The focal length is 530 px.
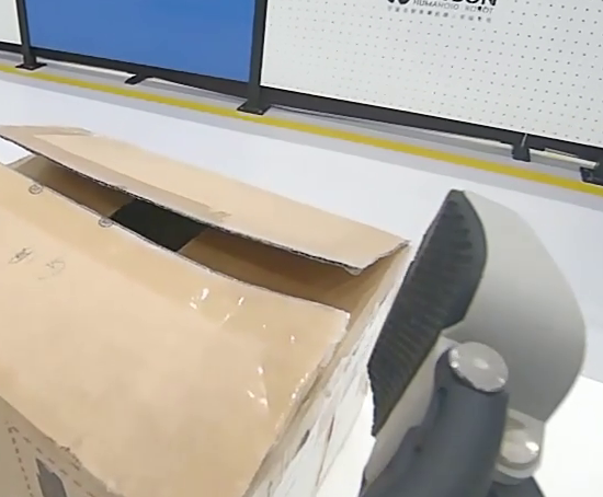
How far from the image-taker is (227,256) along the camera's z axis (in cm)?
31.9

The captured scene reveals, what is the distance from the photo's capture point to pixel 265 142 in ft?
7.50

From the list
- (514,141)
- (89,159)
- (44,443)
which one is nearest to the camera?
(44,443)

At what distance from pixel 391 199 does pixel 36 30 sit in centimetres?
219.8

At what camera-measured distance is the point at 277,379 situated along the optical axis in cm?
24.5

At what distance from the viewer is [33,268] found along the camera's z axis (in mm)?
272

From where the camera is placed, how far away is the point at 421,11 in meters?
2.23

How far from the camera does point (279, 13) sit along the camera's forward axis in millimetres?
2350

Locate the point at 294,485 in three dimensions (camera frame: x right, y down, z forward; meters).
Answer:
(-0.007, 0.124, 0.301)

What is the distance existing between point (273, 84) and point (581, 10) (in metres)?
1.28

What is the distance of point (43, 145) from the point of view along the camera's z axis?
0.35 metres

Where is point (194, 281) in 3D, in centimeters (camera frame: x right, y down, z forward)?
(-5.7, 2.0, 27.5)

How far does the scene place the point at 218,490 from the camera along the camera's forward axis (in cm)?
21.4

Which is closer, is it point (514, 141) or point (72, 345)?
point (72, 345)

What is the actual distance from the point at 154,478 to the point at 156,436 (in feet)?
0.05

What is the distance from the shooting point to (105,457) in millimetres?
213

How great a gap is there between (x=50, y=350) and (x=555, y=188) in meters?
2.30

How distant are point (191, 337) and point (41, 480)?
0.316 ft

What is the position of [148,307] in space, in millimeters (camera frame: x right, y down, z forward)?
(-77, 32, 262)

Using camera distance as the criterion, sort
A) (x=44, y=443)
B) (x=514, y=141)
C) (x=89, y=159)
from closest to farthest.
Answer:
(x=44, y=443) < (x=89, y=159) < (x=514, y=141)

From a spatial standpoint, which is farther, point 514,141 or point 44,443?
point 514,141

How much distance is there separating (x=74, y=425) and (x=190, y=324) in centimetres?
6.7
